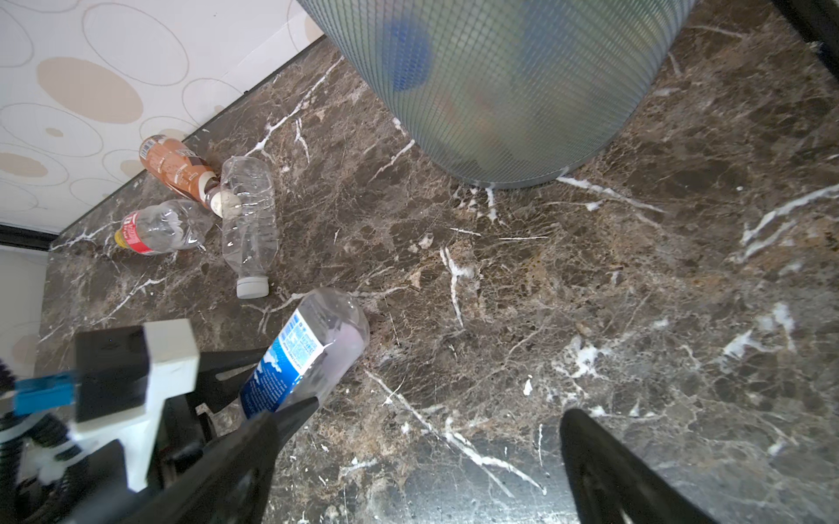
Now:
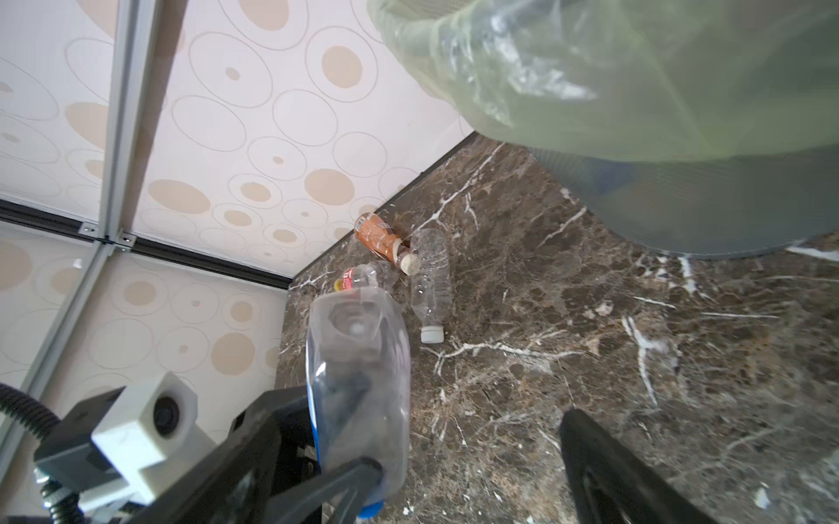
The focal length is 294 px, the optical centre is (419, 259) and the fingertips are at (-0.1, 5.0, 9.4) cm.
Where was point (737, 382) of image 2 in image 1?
[519, 295]
